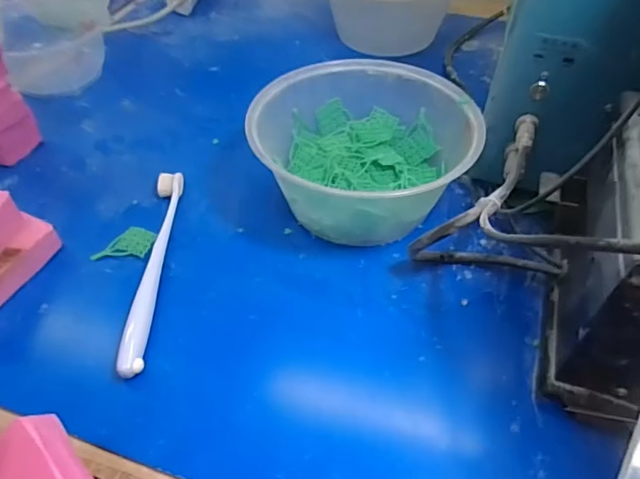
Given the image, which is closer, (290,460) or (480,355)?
(290,460)

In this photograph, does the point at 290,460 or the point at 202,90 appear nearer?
the point at 290,460

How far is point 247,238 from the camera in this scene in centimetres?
38.5

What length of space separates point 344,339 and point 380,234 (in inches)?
3.29

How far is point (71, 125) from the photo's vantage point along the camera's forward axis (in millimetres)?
482

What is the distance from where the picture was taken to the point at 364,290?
35.2 cm

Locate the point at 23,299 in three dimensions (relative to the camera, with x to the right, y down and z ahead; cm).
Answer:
(-20.7, 4.2, 34.7)

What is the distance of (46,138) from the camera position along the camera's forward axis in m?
0.468

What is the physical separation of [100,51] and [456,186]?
0.402m

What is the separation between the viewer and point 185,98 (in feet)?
1.688

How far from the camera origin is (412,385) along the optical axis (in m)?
0.302

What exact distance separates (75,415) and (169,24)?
0.500 metres

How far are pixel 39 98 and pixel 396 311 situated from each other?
1.399 feet

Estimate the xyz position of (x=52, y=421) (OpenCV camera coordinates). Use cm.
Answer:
(-12.4, 8.5, 23.1)

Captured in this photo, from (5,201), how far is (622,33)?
40.9 centimetres

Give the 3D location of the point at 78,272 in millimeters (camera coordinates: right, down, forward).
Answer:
(-176, 24, 361)

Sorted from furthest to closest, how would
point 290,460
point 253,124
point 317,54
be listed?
point 317,54
point 253,124
point 290,460

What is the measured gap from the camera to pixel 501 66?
13.30 inches

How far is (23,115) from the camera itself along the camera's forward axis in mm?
438

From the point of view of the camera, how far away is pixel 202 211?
405 mm

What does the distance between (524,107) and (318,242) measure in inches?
6.92

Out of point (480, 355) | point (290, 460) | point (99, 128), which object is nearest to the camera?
point (290, 460)

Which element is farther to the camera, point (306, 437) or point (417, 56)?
point (417, 56)
